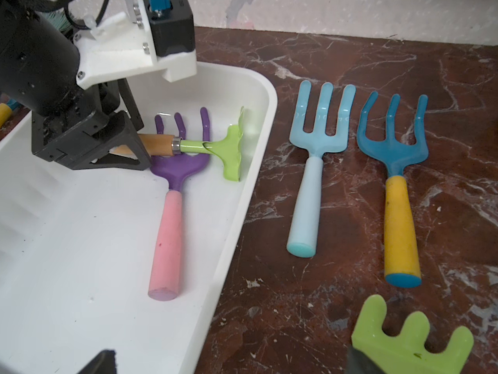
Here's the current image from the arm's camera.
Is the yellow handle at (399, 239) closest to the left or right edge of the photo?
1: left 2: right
2: right
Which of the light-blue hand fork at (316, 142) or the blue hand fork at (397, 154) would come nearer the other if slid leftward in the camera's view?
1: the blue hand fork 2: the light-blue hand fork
1: the blue hand fork
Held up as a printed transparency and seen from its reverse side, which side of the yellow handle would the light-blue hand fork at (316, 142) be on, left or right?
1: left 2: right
2: right
